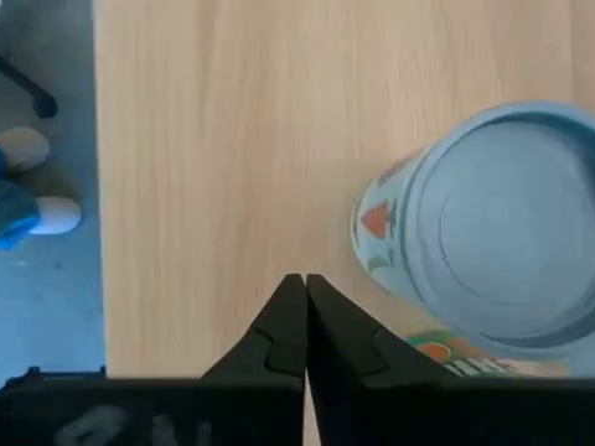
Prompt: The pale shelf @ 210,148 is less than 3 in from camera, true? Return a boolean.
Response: False

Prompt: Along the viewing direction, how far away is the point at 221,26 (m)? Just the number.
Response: 0.178

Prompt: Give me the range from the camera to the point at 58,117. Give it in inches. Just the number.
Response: 43.2

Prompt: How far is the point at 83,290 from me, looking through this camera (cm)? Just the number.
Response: 110.2

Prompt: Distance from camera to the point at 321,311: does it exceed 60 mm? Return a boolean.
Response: True

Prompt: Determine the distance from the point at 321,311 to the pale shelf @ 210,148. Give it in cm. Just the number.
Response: 11.8

